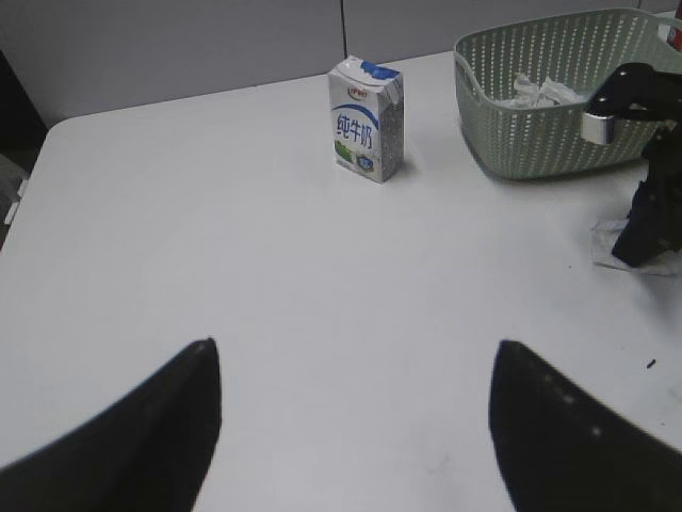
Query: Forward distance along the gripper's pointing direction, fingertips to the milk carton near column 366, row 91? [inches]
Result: 14.8 in
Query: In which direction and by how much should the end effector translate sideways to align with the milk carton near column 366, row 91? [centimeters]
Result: 1.7 cm right
